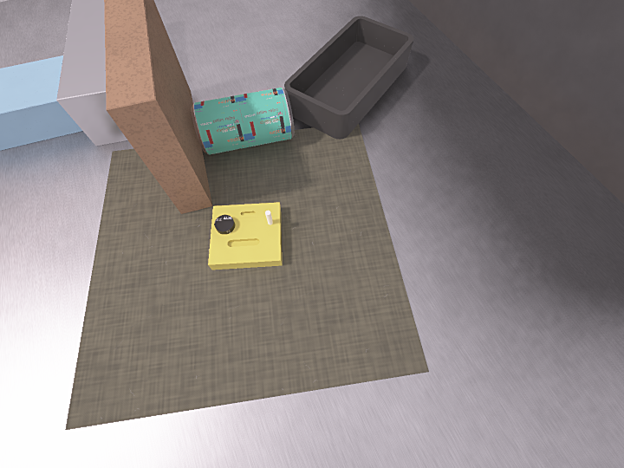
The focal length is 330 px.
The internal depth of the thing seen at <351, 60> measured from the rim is 3.7cm.
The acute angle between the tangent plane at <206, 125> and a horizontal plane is 40°.
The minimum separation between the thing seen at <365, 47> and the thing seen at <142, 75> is 13.2cm.
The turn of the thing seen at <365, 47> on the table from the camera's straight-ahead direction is 36°.
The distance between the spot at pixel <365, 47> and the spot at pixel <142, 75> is 39.3cm.
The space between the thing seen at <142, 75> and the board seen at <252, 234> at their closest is 1.1cm.
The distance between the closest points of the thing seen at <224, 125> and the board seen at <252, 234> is 7.8cm.
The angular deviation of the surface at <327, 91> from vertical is 90°.
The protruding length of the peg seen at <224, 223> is 0.8cm.
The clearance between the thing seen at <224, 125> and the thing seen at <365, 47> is 0.5cm.
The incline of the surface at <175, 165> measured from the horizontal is 90°.
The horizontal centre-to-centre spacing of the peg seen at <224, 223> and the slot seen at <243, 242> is 3.2cm.
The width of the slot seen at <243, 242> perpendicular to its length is 0.9cm.
